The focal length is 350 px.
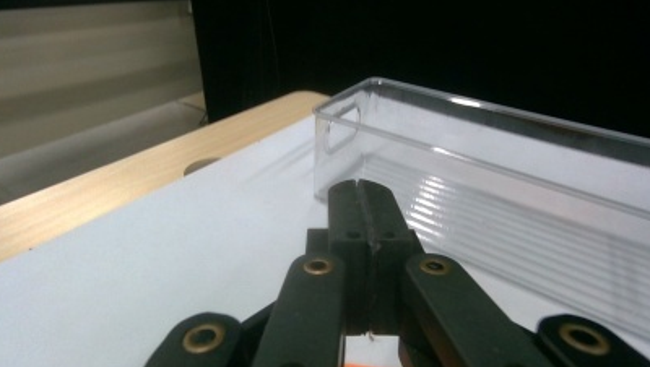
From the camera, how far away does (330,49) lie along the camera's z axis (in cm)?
113.7

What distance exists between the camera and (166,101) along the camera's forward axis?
4.941 feet

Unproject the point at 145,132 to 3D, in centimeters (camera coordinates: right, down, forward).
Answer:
(-90.3, -25.7, 176.3)

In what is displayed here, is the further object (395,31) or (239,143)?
(395,31)

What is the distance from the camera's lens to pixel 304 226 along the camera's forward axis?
252 mm

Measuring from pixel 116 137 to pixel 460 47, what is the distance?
1.586 metres

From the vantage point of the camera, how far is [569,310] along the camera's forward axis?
0.655 feet

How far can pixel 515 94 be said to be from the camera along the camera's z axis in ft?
2.670

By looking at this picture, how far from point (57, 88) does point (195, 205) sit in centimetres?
123.1

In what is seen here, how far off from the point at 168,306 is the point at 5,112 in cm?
127.6

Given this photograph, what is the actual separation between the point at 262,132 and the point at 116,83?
1.172 m

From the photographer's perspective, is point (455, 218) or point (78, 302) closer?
point (78, 302)

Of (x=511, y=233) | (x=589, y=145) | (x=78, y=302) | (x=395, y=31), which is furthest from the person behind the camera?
(x=395, y=31)

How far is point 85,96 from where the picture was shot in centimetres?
123.1

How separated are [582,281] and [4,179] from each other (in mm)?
1800

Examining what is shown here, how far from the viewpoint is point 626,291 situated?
0.211m

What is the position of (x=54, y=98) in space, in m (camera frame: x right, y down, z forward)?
(-0.897, -0.283, 1.157)

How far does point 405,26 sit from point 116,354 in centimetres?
95.8

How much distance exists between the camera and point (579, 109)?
2.454ft

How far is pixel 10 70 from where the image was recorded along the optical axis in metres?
1.038

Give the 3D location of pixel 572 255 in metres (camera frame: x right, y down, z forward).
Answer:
(0.159, 0.047, 0.225)

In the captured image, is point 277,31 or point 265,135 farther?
point 277,31

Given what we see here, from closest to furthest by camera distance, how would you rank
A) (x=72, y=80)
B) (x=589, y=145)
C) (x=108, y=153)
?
1. (x=589, y=145)
2. (x=72, y=80)
3. (x=108, y=153)
